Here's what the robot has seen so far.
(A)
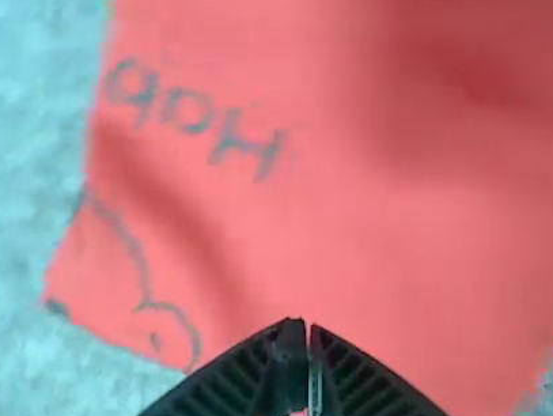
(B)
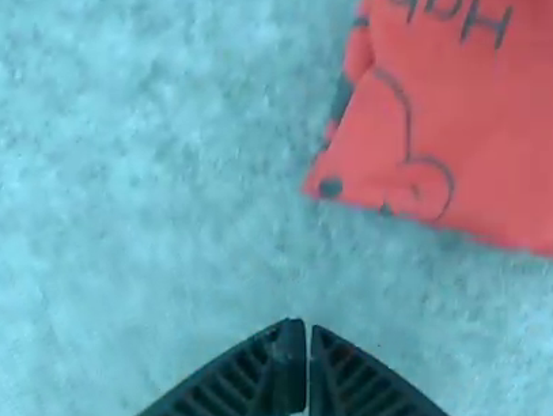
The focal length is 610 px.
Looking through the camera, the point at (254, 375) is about twelve centimetres away.
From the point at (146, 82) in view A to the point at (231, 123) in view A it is three centimetres.
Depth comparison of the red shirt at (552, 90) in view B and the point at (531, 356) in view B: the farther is the point at (531, 356) in view B.
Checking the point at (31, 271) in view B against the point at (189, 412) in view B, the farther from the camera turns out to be the point at (31, 271) in view B.
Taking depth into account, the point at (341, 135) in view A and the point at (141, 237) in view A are seven centimetres apart.
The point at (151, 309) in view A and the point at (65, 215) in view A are four centimetres apart.
